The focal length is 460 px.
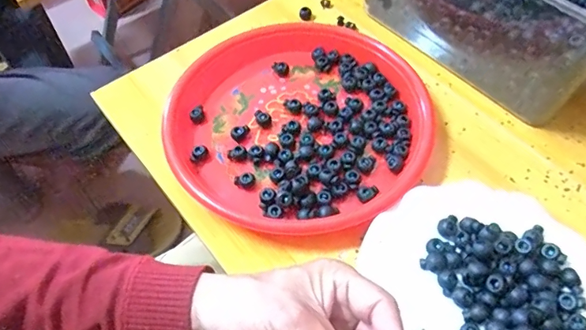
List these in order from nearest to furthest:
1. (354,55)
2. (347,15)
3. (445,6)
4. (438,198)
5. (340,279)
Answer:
(340,279)
(438,198)
(445,6)
(354,55)
(347,15)

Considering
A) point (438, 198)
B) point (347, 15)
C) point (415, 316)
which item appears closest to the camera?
point (415, 316)

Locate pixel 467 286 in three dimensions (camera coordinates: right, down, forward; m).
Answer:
(0.136, 0.094, 0.360)

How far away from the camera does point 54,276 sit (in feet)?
0.976

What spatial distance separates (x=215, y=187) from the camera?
438 millimetres

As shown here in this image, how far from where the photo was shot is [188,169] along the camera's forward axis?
44.1 cm

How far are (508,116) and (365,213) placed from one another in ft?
0.665

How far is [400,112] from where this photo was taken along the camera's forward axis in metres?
0.465

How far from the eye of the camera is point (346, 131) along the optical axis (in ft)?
1.484

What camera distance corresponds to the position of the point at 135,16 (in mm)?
1306

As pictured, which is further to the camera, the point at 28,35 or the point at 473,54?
the point at 28,35

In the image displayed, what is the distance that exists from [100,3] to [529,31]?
1.292m

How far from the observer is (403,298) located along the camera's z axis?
36.5 centimetres

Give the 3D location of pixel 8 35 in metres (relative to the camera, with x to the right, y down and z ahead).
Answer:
(-0.674, -0.306, 1.096)

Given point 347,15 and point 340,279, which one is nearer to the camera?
point 340,279

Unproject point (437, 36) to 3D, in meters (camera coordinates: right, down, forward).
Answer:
(0.156, -0.139, 0.500)

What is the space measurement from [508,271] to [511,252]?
0.055ft

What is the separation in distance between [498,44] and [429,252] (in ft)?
0.684

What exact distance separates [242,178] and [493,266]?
0.222 m

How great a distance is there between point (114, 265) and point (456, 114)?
1.153 feet

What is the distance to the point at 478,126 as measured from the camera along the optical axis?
1.528 feet

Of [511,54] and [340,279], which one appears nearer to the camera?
[340,279]

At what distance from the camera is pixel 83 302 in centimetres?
29.3
